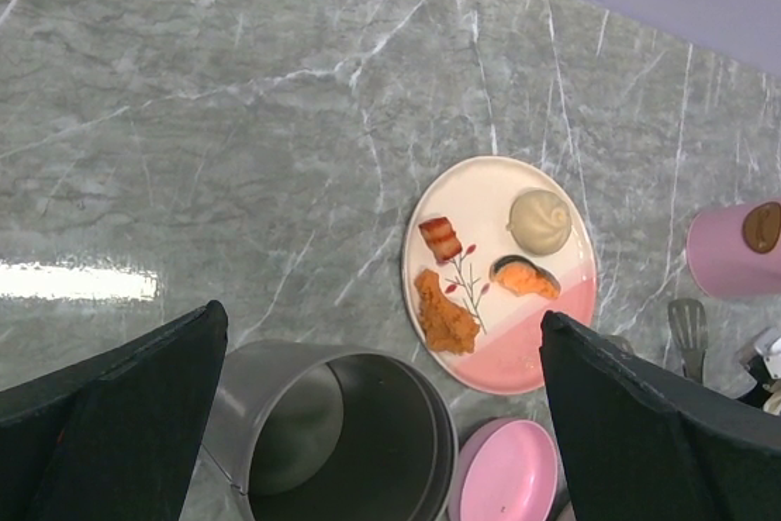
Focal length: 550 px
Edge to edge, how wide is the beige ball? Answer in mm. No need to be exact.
Approximately 55 millimetres

